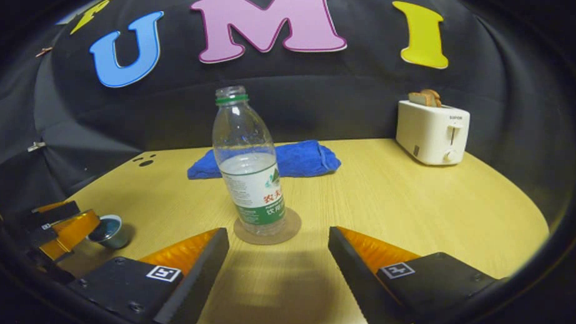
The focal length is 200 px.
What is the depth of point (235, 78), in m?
0.472
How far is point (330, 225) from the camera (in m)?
0.266
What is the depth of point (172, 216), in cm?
31.6
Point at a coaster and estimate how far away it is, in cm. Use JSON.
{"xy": [284, 235], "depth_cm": 25.7}
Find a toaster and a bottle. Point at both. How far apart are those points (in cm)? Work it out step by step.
Toaster: pixel (432, 125), depth ≈ 32.1 cm
Bottle: pixel (242, 140), depth ≈ 19.3 cm
Gap in the image plane ≈ 36.8 cm
Depth gap = 32.1 - 19.3 = 12.8 cm
Straight-line distance = √(gap in the image plane² + depth gap²) = √(36.8² + 12.8²) = 39.0 cm
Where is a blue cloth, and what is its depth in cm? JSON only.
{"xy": [307, 158], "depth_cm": 44.7}
